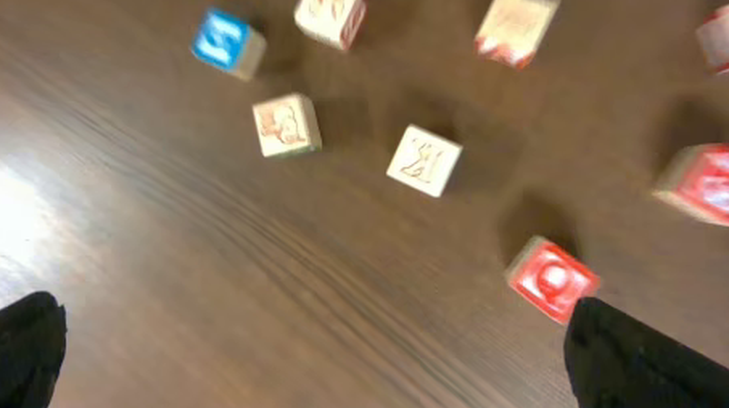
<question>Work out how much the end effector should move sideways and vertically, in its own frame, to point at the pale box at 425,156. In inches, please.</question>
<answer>Right 2.5 inches / down 2.5 inches</answer>
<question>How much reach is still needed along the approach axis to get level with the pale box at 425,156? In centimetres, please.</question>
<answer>19.0 centimetres</answer>
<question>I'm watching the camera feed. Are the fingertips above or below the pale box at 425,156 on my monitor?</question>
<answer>Below</answer>
